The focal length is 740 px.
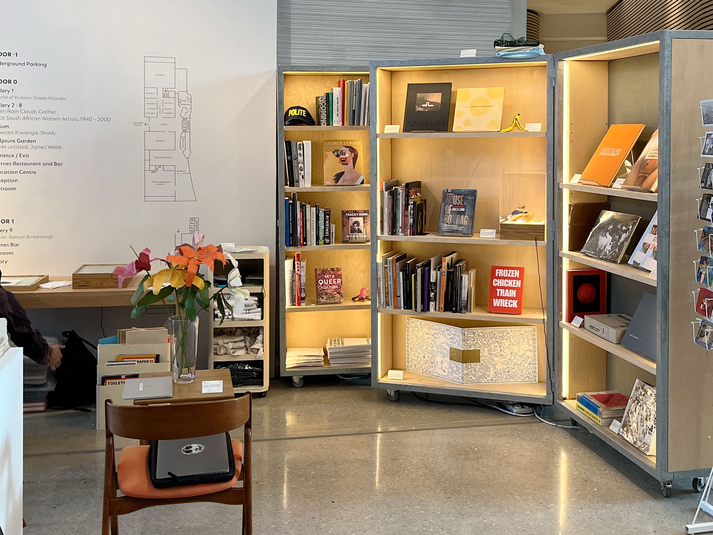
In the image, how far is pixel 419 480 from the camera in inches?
147

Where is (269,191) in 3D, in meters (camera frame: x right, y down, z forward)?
(-0.64, -0.56, 5.41)

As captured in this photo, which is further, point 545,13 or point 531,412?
point 545,13

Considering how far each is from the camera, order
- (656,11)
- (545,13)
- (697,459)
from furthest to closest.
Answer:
(545,13) > (656,11) > (697,459)

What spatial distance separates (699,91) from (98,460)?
3.56m

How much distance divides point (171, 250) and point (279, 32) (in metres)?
1.80

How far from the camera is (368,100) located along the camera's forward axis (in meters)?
5.11

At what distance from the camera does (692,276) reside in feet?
11.1

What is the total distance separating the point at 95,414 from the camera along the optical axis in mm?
4834

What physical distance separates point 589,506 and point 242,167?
3.28 metres

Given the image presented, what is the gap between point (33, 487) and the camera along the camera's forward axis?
3692 mm

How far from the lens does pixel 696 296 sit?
3.30m

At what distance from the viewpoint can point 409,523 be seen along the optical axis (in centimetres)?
328

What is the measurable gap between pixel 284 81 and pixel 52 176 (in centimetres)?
176

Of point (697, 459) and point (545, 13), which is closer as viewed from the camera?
point (697, 459)

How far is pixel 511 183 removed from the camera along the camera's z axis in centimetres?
464

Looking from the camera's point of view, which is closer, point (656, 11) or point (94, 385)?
point (94, 385)

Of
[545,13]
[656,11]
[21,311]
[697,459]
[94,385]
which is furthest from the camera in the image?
[545,13]

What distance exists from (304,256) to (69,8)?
7.75 ft

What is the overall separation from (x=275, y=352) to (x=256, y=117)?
5.77 ft

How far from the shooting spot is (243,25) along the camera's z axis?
5.30 metres

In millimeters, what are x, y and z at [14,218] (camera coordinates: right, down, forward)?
(-2365, -337, 5134)

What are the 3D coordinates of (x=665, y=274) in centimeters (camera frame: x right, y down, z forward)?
(140, 3, 334)
